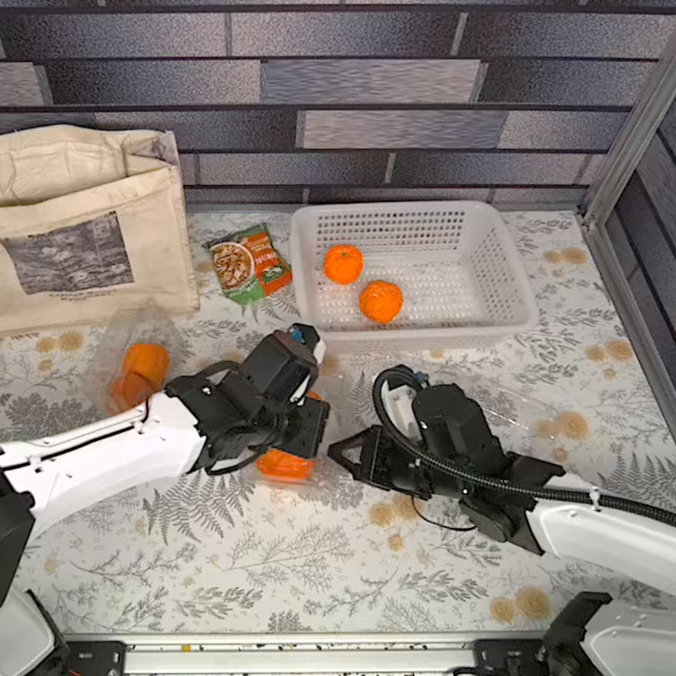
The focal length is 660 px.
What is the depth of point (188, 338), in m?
1.064
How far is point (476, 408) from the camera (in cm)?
66.2
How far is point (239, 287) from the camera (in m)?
1.115
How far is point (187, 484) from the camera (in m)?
0.907
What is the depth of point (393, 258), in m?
1.144
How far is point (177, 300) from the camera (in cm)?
108.7
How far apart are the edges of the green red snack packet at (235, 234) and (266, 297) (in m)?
0.127
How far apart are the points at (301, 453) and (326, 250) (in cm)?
45.8
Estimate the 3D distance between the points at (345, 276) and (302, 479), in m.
0.399
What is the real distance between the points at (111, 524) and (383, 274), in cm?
59.6
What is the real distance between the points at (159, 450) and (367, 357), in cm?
55.1
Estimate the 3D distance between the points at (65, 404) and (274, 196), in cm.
54.8
